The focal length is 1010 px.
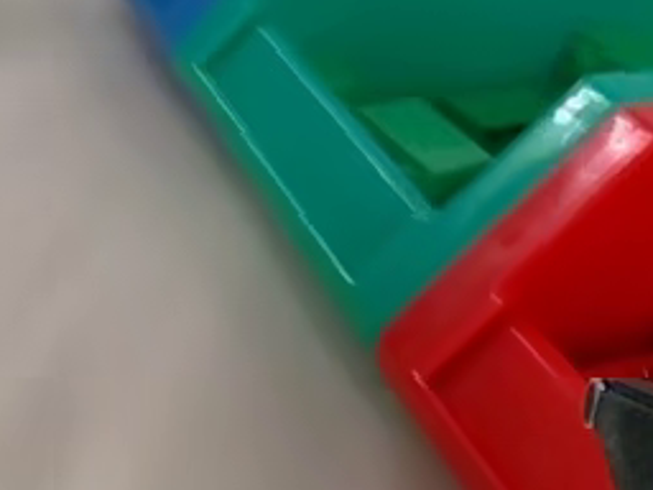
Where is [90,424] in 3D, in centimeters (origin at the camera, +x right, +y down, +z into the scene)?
(-5.0, 3.8, 20.8)

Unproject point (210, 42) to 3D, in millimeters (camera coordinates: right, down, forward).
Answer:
(-32, -54, 275)

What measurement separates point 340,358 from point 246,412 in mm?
29

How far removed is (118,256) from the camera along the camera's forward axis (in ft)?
0.829

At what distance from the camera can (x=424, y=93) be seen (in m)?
0.317

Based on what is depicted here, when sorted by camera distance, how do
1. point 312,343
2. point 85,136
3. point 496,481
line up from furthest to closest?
point 85,136, point 312,343, point 496,481

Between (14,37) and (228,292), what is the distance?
0.471 feet

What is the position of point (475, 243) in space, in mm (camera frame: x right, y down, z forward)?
(28, 0, 200)

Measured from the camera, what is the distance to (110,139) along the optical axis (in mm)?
295

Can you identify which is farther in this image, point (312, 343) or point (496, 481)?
point (312, 343)

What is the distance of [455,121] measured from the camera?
30.7 cm

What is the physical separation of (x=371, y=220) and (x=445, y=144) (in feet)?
0.142

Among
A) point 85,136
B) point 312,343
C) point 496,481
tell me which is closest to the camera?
point 496,481

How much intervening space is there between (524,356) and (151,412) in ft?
0.258

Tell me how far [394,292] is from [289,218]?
41 mm

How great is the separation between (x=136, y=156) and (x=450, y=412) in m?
0.134

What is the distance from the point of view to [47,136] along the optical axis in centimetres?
29.1

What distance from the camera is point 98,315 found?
0.771ft

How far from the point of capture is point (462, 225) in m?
0.208

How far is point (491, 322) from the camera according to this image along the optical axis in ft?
0.638

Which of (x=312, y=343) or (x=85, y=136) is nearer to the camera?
(x=312, y=343)

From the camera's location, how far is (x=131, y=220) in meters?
0.265
